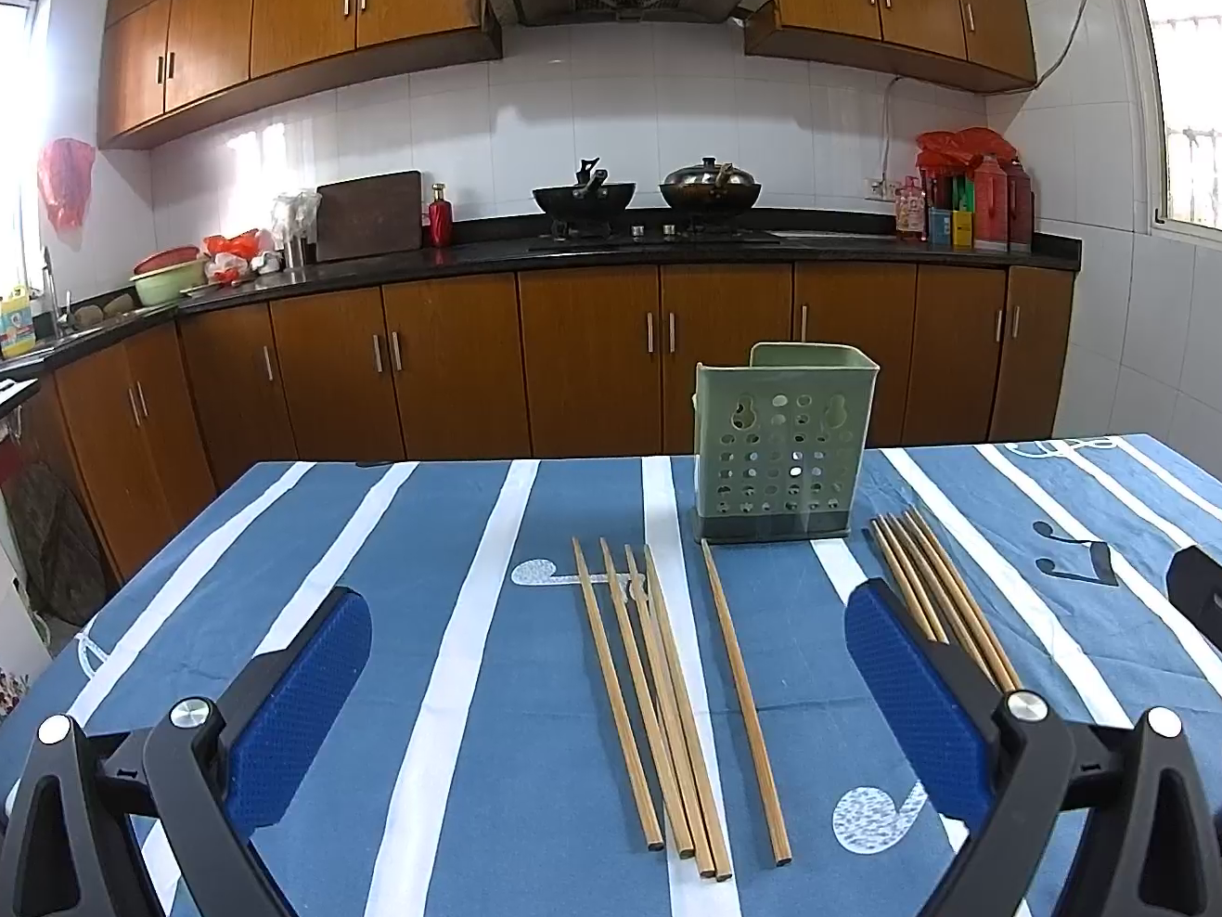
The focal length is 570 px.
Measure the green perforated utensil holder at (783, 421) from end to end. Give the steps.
True span ≈ 15.4 cm
Opposite edges: (786, 342), (786, 539)
Span in pixels = 539 - 342 = 197 px
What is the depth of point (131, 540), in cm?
115.4
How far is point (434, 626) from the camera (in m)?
0.348
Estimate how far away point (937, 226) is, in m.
1.802
